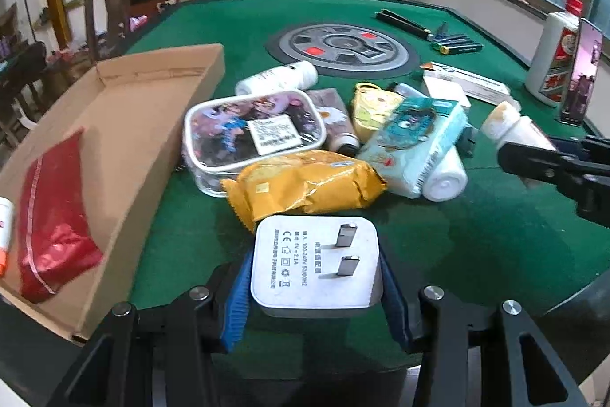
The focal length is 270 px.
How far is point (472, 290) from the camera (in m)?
0.14
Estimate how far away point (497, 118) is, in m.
0.14
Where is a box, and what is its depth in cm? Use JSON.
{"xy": [131, 103], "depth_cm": 25.7}
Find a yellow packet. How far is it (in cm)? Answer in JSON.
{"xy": [311, 181], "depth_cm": 13.1}
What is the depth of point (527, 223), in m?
0.17
